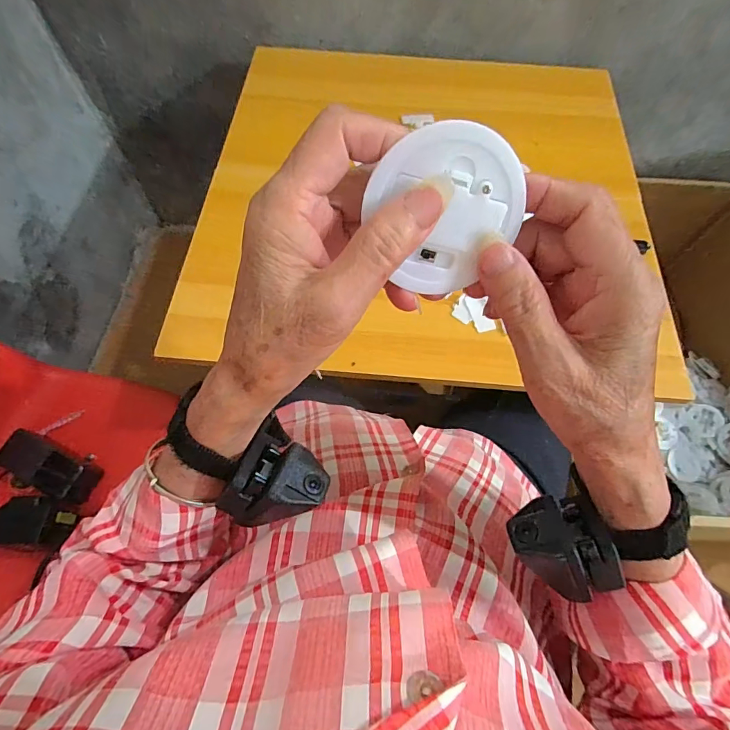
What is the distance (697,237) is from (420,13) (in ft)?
2.540

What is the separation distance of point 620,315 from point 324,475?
15.3 cm

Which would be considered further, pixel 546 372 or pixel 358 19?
pixel 358 19

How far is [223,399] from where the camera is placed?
7.48 inches

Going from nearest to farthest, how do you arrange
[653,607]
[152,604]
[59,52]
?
[653,607] → [152,604] → [59,52]

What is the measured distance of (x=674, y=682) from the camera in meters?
0.229

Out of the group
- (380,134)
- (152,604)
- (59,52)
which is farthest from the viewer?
(59,52)

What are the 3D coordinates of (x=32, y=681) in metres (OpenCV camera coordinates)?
(-0.137, 0.130, 0.172)

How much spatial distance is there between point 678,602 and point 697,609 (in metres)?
0.012

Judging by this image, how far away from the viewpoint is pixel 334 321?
0.523 feet

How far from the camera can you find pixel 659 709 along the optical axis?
22.0 cm

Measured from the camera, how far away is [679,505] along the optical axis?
19.8 centimetres

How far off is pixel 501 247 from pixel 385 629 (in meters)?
0.166

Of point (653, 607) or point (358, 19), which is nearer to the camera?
point (653, 607)

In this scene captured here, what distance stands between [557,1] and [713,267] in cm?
68.4

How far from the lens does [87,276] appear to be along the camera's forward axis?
95.4cm

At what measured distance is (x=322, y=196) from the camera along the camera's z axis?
0.530 feet

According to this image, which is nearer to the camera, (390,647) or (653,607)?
(390,647)

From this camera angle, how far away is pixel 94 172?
923 millimetres

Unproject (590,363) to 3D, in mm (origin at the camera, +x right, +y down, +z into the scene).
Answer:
(92, -1, 170)

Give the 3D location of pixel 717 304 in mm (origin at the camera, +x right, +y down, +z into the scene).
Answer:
(818, -140, 971)

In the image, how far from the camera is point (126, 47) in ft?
2.619

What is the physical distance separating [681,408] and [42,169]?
53.24 inches
